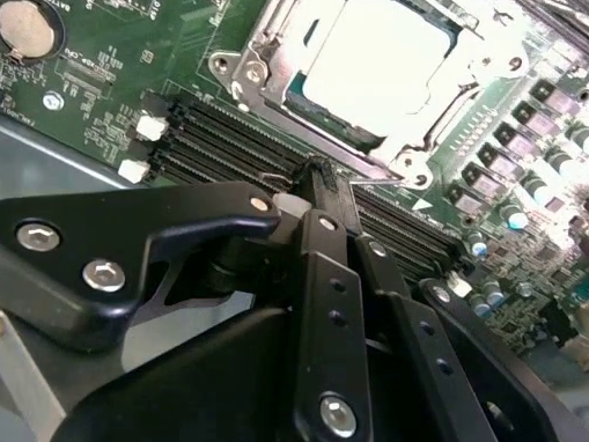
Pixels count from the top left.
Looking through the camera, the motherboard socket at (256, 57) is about 17cm away.
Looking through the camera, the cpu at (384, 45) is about 16cm away.
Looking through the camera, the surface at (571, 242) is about 21cm away.
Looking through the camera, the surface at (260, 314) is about 9cm away.
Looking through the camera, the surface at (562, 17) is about 16cm away.
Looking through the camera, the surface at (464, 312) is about 12cm away.
